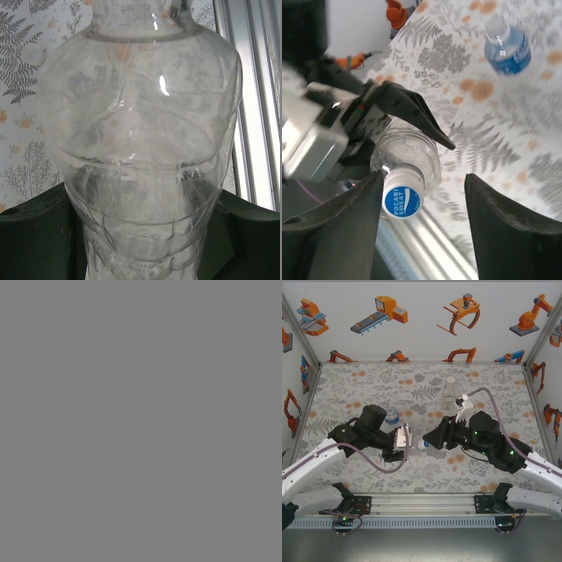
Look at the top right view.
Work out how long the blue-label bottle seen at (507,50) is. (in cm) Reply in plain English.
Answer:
Maybe 9.1 cm.
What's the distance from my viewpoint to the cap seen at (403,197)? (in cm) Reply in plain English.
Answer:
It's roughly 16.6 cm from the lens.
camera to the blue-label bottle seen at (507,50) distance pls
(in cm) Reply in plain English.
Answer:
Estimated at 34.9 cm.
